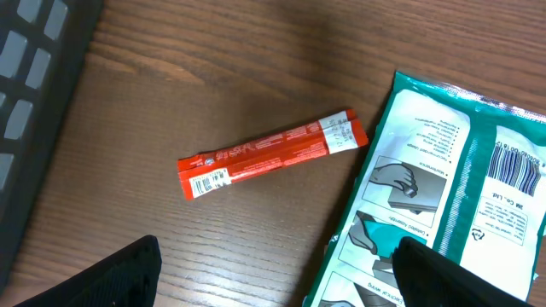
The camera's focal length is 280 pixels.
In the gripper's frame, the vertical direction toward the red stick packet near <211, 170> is down.
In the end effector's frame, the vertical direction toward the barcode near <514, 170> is down.
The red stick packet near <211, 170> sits 14.1cm from the gripper's fingertips.
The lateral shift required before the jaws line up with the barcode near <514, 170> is 17.8cm right.
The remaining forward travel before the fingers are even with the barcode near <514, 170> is 10.6cm.
